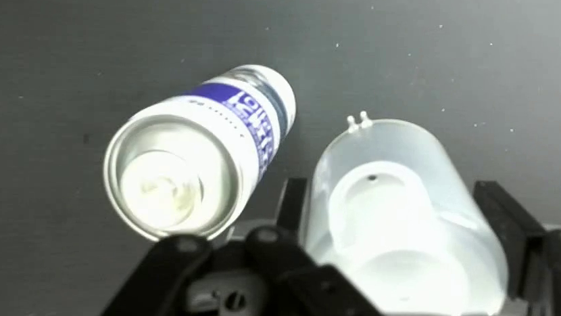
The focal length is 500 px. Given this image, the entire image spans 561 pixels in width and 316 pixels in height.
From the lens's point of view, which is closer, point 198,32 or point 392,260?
point 392,260

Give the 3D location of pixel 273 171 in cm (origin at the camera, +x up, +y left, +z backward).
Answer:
(-1.0, 0.5, -37.7)

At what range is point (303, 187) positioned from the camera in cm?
15.1

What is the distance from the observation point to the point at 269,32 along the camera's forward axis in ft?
1.14

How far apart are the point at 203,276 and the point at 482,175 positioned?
0.966 feet

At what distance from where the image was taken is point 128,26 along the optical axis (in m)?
0.36

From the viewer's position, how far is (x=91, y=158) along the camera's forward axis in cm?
39.7

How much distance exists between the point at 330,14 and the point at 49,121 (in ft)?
0.76

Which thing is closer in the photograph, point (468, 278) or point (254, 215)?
point (468, 278)

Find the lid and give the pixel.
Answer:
(407, 149)

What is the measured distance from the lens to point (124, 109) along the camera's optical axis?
381mm

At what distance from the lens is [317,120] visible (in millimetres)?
360

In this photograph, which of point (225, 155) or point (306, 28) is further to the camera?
point (306, 28)

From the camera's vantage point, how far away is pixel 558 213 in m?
0.35

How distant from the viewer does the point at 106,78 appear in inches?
14.82

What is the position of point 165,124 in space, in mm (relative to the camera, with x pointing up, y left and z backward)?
(14, 47, -205)

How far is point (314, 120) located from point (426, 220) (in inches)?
9.14

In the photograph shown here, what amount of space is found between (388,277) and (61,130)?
33.4cm
